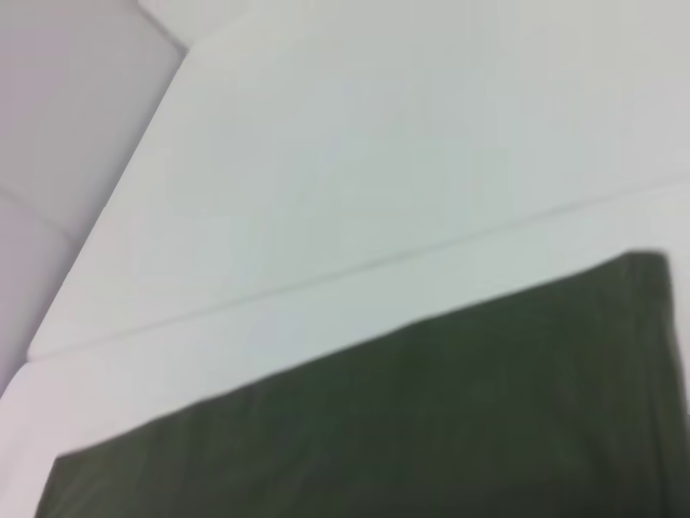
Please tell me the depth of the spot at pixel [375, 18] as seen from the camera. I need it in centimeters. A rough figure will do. Somewhere near 69 cm.
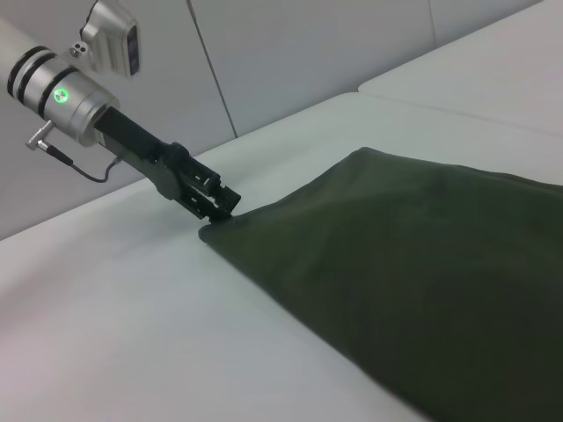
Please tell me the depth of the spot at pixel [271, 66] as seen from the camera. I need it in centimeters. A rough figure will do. Somewhere near 84 cm.
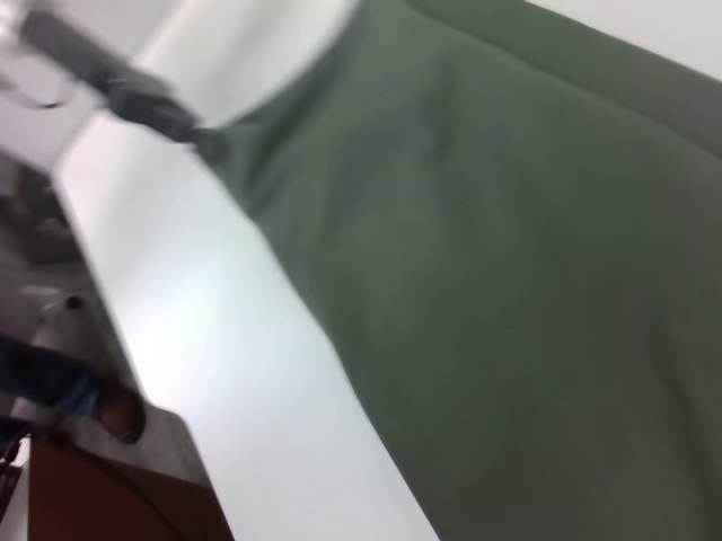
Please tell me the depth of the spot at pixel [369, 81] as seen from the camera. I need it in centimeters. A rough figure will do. Somewhere near 49 cm.
